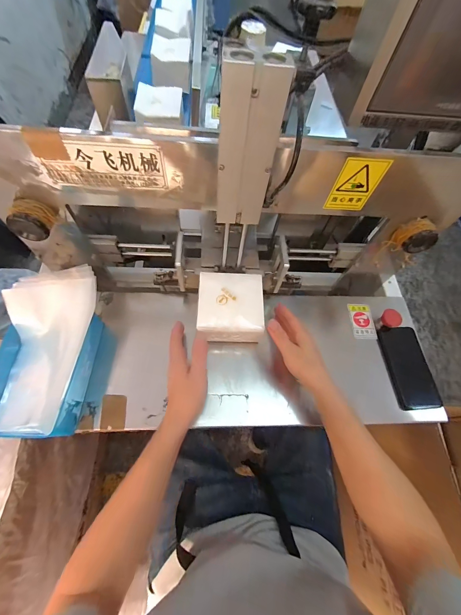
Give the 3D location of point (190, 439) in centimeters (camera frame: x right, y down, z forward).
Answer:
(-8.9, 29.7, 57.8)

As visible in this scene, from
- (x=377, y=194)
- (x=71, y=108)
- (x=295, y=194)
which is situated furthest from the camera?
(x=71, y=108)

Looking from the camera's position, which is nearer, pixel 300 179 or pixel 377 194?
pixel 300 179

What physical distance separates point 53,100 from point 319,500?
8.722 ft

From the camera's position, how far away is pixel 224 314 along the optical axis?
0.44m

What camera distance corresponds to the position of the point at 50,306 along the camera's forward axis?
41.3cm

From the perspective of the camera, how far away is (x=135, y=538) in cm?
32.6

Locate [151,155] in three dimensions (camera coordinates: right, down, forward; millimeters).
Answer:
(-94, -181, 305)

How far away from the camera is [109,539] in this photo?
0.31 m

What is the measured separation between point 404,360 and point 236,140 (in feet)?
1.73

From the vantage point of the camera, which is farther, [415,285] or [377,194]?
[415,285]

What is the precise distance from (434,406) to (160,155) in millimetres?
619

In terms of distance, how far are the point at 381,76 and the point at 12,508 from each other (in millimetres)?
797

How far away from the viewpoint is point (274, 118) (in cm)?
25.2

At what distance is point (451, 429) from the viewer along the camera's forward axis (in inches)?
29.42

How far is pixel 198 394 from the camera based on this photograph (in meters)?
0.38

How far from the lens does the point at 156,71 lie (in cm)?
83.8

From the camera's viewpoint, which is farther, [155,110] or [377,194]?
[377,194]

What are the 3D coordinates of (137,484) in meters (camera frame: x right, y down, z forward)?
(-0.123, 0.232, 0.338)

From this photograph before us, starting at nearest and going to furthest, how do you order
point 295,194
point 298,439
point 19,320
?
point 19,320
point 298,439
point 295,194

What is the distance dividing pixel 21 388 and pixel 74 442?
0.871 ft

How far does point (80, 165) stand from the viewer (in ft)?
1.03

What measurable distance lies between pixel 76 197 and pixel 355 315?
584 mm
